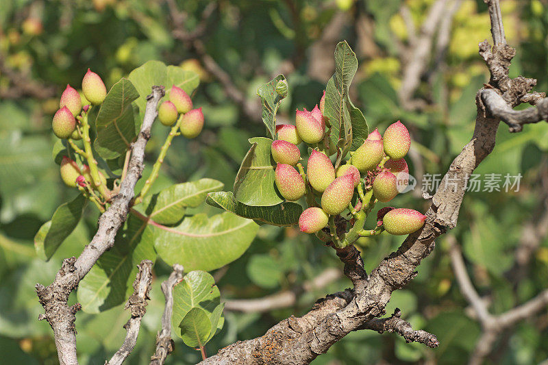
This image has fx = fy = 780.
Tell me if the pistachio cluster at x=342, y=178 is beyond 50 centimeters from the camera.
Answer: Nope.
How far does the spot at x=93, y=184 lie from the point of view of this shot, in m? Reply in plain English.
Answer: The spot at x=93, y=184 is at a depth of 0.442 meters.
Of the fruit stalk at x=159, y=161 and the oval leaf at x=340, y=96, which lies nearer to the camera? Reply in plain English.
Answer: Checking the fruit stalk at x=159, y=161 against the oval leaf at x=340, y=96, the one with less depth is the oval leaf.
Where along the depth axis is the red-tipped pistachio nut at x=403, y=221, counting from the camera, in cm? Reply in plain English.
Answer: The red-tipped pistachio nut at x=403, y=221 sits 35.7 centimeters from the camera.
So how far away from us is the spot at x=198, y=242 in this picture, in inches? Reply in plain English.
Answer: The spot at x=198, y=242 appears at a camera distance of 18.1 inches.
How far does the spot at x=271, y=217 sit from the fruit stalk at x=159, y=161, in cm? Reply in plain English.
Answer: The fruit stalk at x=159, y=161 and the spot at x=271, y=217 sit about 8.9 centimeters from each other.
